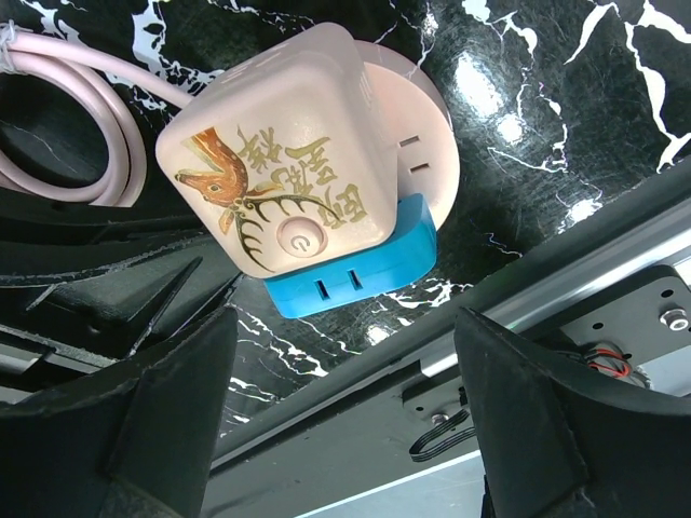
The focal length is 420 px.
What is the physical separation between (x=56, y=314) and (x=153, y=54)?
11.5 centimetres

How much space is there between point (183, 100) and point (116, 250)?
7.3 centimetres

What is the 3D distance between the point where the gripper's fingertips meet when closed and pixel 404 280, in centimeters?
2.5

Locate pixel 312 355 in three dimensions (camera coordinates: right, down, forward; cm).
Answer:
(-2.7, 6.7, 30.9)

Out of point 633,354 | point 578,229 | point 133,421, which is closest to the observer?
point 133,421

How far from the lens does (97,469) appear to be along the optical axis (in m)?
0.067

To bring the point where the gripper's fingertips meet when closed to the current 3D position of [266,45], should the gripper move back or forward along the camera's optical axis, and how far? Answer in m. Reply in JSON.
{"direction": "forward", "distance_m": 0.027}

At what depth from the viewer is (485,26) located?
0.167 meters

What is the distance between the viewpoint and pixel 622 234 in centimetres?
24.8

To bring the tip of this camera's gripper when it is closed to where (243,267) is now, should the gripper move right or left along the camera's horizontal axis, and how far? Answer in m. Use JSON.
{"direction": "left", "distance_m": 0.033}

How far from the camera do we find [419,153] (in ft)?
0.564

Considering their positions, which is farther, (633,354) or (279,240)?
(633,354)

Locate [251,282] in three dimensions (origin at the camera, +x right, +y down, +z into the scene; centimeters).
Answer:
(-6.2, 1.2, 26.6)

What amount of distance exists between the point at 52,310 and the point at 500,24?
20.0cm

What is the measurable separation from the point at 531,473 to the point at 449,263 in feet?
0.545

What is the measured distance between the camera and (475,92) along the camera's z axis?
183 mm

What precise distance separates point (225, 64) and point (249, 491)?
448 millimetres

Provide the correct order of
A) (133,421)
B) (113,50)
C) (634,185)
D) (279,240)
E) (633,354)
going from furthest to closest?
(633,354), (634,185), (113,50), (279,240), (133,421)

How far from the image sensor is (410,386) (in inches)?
12.79

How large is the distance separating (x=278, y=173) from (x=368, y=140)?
0.027m

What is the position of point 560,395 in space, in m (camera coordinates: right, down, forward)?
(0.038, 0.024, 0.076)

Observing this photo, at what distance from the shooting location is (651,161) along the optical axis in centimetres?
19.8

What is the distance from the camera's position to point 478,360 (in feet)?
0.401

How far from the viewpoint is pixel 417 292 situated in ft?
0.863

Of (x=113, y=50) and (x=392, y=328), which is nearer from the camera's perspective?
(x=113, y=50)

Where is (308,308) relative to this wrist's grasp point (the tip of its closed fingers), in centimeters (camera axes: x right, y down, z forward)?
(-1.3, -0.3, 0.3)
